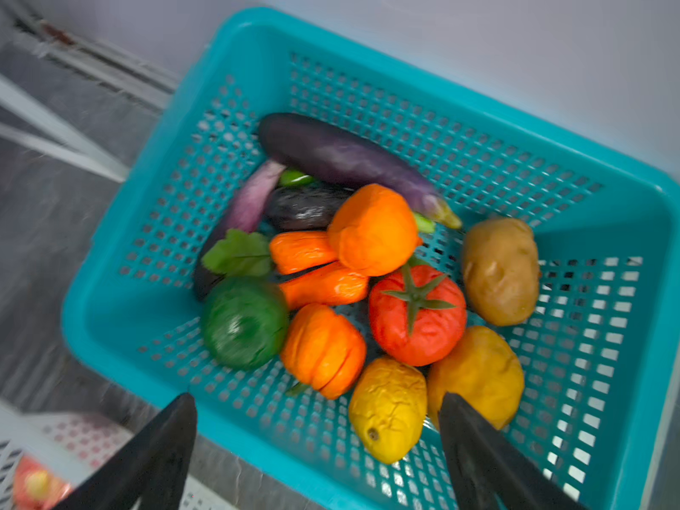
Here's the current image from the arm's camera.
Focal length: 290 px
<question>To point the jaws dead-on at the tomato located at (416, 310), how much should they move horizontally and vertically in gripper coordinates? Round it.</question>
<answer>right by 0.08 m, down by 0.05 m</answer>
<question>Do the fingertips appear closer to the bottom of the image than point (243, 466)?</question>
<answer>no</answer>
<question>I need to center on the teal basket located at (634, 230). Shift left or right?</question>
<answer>right</answer>
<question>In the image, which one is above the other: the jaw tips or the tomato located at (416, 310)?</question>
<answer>the tomato located at (416, 310)</answer>
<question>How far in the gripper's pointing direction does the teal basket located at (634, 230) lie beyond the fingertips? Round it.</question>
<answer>approx. 0.12 m</answer>
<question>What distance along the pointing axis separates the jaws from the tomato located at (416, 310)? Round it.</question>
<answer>approx. 0.11 m</answer>
